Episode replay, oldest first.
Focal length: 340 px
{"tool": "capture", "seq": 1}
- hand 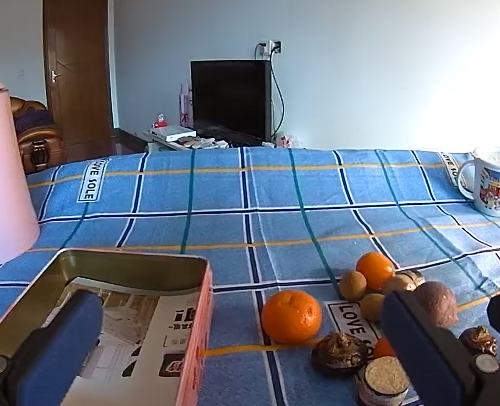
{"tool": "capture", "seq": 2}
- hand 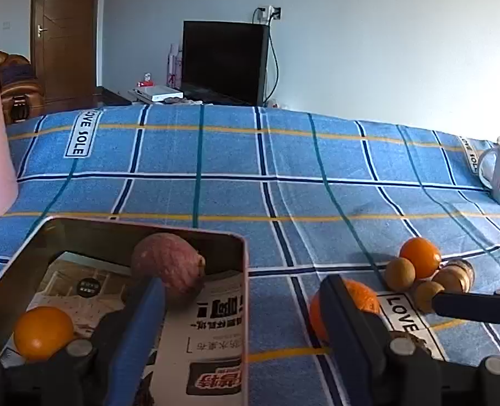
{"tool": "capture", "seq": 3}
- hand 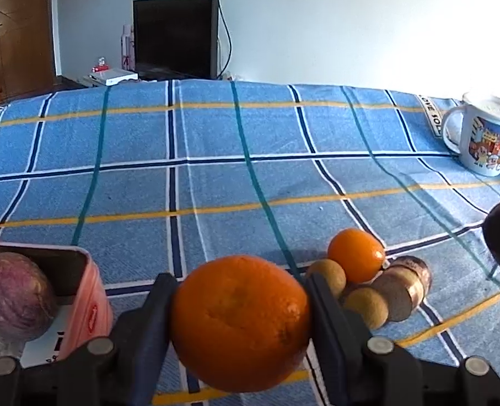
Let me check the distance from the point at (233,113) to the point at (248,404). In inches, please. ~12.3 in.
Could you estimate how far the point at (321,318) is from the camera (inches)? ~3.6 in.
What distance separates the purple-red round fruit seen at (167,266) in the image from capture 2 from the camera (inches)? ~7.6 in.
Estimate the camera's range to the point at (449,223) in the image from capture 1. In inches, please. ~17.0 in.
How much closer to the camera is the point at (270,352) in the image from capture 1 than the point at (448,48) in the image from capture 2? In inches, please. 31.5 in.
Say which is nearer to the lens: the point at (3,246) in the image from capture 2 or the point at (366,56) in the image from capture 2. The point at (3,246) in the image from capture 2.
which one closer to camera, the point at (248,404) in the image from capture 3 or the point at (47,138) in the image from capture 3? The point at (248,404) in the image from capture 3.
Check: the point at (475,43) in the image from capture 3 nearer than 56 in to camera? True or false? True.
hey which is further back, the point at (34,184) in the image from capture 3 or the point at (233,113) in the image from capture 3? The point at (233,113) in the image from capture 3.
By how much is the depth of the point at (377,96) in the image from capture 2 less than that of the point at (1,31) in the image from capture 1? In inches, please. 56.1 in.
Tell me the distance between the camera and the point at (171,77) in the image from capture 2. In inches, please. ~92.6 in.
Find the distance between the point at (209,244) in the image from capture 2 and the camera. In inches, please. ~9.0 in.
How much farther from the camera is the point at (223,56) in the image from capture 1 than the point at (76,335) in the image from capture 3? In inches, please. 79.8 in.
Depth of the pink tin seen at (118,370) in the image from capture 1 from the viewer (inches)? ~8.6 in.
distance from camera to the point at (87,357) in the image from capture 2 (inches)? ~2.8 in.
